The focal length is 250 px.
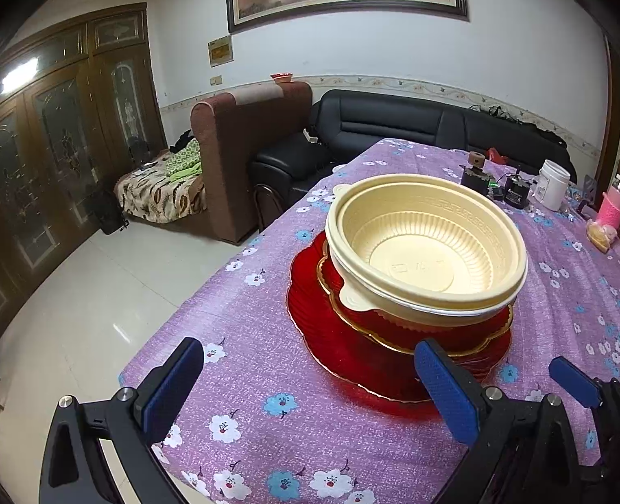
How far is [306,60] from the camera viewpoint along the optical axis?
1511 millimetres

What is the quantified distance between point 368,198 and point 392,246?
4.4 cm

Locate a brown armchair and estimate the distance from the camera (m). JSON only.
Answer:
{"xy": [246, 155], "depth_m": 1.289}

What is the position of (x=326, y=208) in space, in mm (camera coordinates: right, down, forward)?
(23, -64, 361)

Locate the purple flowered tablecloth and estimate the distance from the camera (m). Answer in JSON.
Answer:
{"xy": [270, 440], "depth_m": 0.134}

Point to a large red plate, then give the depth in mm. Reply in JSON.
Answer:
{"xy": [335, 350], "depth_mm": 153}

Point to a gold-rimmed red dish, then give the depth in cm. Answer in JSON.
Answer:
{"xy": [413, 334], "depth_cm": 12.9}

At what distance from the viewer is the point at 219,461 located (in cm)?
11.8

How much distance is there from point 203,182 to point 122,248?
3.438ft

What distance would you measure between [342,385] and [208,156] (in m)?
1.30

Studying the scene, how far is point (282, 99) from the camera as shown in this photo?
53.78 inches

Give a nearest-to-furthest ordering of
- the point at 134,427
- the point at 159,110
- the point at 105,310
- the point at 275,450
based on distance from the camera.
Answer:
the point at 134,427 < the point at 275,450 < the point at 105,310 < the point at 159,110

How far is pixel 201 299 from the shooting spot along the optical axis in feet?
0.79

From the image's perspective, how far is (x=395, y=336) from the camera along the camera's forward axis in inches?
5.18

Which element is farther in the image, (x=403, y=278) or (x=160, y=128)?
(x=160, y=128)

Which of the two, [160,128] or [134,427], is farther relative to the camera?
[160,128]

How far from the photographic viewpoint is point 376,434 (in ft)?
0.44

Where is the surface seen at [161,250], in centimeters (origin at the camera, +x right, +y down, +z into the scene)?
(-107.8, -1.9, 159.3)

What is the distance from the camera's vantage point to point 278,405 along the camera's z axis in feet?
0.52

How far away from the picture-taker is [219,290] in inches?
9.80

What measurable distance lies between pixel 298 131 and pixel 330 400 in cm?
173.2
